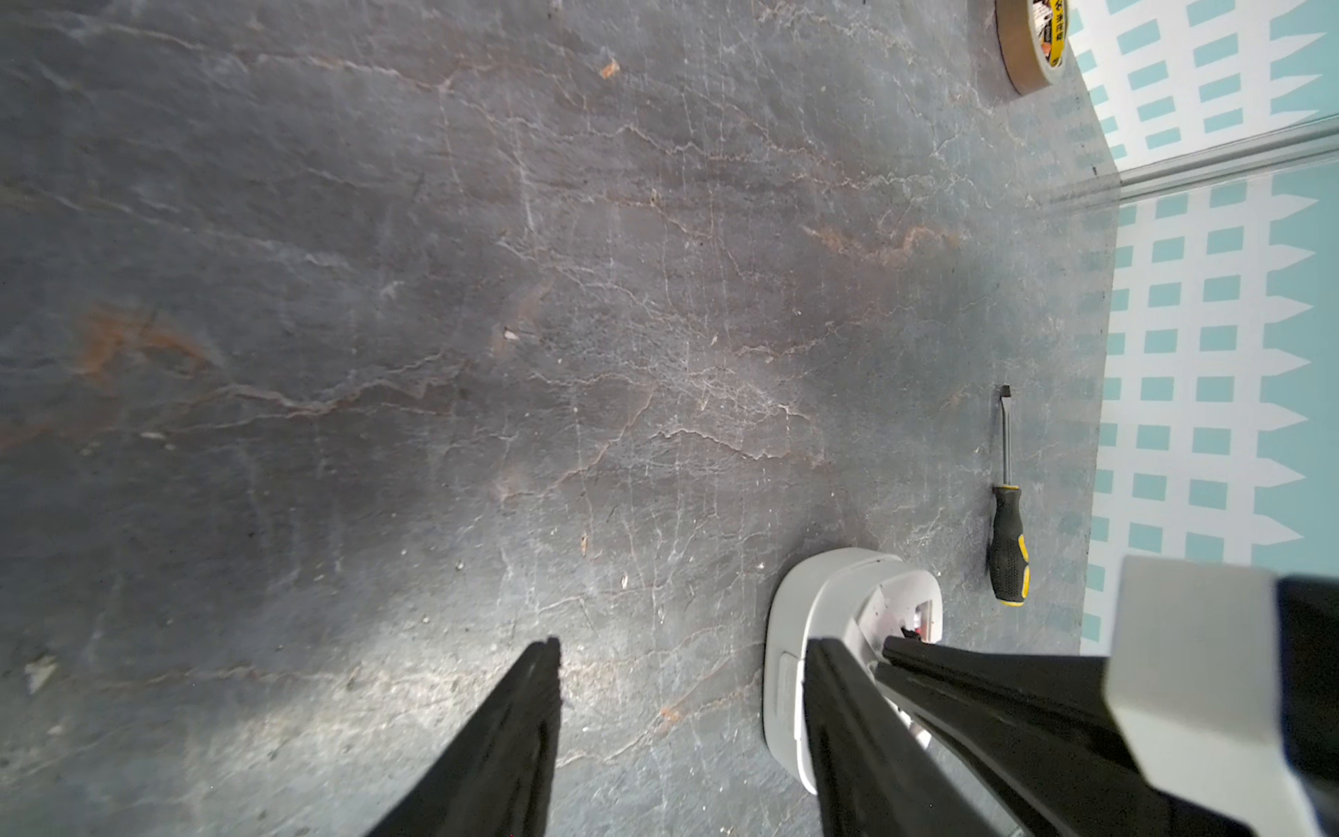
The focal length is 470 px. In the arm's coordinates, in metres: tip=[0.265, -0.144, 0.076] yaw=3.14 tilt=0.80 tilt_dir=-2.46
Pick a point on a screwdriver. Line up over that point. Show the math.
Screwdriver: pixel (1011, 573)
Spot straight below the gripper: (547, 581)
Gap right in the picture ≈ 0.355 m
Gap up in the picture ≈ -0.067 m
Picture right, in the arm's axes = (cos(yaw), sin(yaw)) = (cos(3.14), sin(3.14)) = (-1.000, 0.002)
Picture up, in the arm's axes = (-sin(yaw), cos(yaw)) = (-0.002, -1.000)
Move = gap right · picture right + gap up · picture up = 0.355 · (-1.000, 0.002) + (-0.067) · (-0.002, -1.000) = (-0.355, 0.068) m
Target = tip + move = (0.265, -0.144) + (-0.355, 0.068) = (-0.090, -0.076) m
Distance to move = √((-0.355)² + 0.068²) = 0.361 m
Already lined up (within 0.02 m)? 0.361 ≥ 0.02, so no
